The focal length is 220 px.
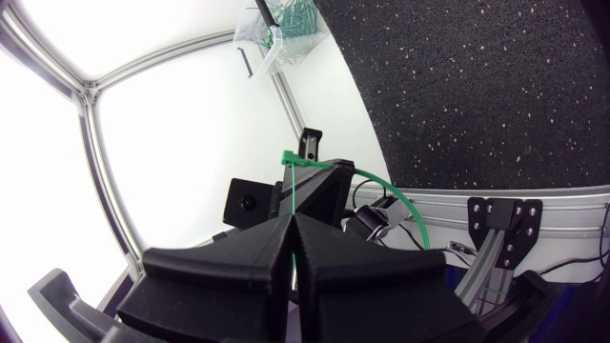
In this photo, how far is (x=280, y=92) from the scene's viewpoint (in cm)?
80.4

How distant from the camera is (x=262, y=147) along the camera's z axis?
2.622 ft

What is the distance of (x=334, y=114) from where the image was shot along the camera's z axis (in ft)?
2.081

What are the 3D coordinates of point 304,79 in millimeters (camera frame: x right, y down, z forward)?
(28, -273, 692)

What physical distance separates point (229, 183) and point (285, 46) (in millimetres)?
509

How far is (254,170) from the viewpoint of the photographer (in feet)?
2.570

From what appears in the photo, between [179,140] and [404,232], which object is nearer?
[404,232]

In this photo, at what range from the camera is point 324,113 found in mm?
678

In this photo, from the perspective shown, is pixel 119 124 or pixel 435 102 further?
pixel 119 124

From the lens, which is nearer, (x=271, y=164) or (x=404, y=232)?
(x=404, y=232)

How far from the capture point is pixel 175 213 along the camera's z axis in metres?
0.663

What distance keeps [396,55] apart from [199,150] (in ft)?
2.173

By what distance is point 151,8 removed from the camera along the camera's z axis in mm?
390

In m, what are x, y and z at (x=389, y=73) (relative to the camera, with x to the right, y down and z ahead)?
(0.190, -0.177, 0.387)

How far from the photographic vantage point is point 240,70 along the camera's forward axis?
2.535 ft

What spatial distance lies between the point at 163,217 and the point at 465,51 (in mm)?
919

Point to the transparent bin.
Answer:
[277, 30]

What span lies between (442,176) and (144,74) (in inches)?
38.20
